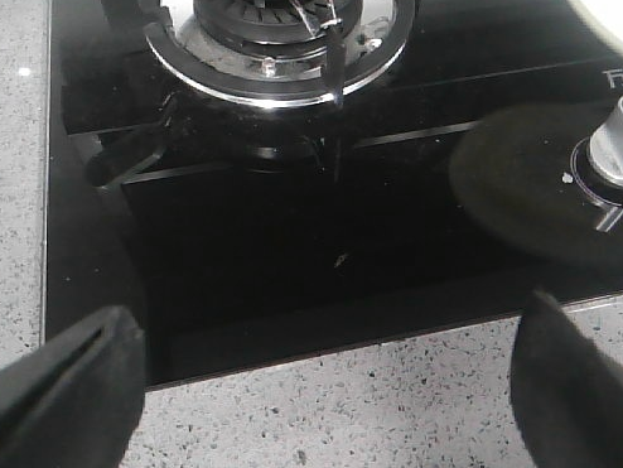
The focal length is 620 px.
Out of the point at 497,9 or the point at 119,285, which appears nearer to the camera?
the point at 119,285

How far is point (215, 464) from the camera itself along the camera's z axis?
0.896 ft

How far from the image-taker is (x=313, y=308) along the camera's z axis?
1.007ft

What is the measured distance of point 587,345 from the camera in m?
0.089

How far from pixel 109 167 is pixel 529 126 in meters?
0.245

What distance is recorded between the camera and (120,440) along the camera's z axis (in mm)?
99

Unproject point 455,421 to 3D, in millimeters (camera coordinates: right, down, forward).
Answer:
(66, 85, 282)

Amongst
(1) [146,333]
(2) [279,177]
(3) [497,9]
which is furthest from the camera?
(3) [497,9]

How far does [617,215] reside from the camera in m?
0.332

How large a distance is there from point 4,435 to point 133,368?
31 millimetres

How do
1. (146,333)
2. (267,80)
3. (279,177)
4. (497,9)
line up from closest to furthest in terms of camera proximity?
1. (146,333)
2. (279,177)
3. (267,80)
4. (497,9)

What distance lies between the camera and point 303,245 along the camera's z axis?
32.5 cm

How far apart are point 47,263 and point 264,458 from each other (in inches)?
5.80

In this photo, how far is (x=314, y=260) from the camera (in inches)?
12.63

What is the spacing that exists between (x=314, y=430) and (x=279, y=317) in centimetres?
5.6

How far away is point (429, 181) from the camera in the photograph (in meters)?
0.346

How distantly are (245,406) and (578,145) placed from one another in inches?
9.29

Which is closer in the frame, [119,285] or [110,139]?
[119,285]

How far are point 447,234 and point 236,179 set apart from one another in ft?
0.393

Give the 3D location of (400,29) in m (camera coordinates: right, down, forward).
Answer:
(0.057, -0.132, 0.394)

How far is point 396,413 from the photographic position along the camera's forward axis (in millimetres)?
284

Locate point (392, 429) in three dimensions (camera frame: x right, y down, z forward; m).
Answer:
(0.037, 0.088, 0.280)

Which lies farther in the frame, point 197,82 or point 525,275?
point 197,82
